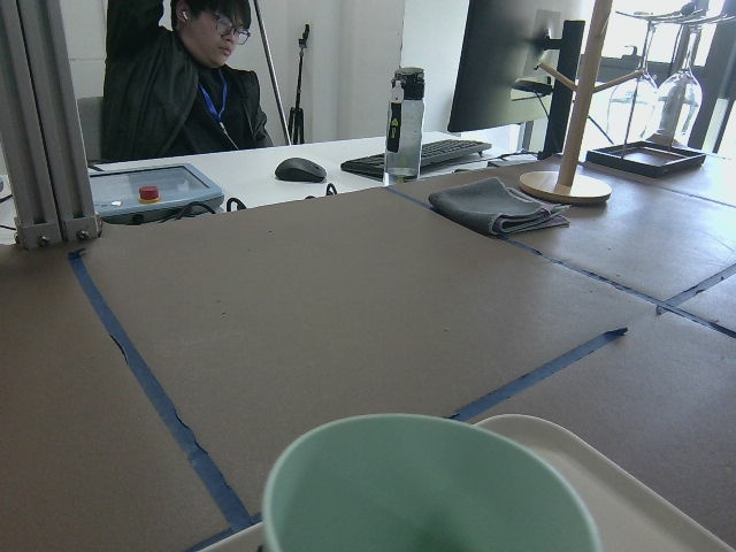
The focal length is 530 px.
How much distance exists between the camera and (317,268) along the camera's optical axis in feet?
1.63

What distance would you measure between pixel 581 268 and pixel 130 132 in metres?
1.21

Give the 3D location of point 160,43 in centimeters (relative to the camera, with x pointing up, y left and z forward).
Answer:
(58.4, 51.5, 132.1)

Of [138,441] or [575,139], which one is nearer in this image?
[138,441]

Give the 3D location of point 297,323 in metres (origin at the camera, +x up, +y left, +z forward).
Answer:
(-0.034, 0.054, 0.404)

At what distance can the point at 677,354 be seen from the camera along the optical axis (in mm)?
390

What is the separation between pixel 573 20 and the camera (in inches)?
39.91

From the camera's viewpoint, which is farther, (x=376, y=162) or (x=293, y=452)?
(x=376, y=162)

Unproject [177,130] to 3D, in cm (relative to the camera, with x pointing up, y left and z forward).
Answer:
(37.9, 48.7, 136.5)

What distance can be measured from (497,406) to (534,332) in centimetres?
10.3

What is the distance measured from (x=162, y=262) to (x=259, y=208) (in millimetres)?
178

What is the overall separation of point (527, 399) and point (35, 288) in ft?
1.27

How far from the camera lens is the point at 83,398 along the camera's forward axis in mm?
314

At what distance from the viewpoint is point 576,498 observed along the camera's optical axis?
155 millimetres

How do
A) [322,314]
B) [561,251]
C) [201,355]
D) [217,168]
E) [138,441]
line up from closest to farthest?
[138,441]
[201,355]
[322,314]
[561,251]
[217,168]

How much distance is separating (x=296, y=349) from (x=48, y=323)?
0.597 feet

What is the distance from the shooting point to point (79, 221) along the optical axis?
0.49m

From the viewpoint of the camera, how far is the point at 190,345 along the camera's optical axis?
36.9 centimetres

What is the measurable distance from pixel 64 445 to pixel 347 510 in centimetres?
18.4

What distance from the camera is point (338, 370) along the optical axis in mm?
352

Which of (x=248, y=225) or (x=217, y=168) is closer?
(x=248, y=225)

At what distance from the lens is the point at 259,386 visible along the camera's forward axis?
332 mm

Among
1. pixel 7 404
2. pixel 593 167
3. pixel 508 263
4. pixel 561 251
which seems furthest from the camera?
pixel 593 167
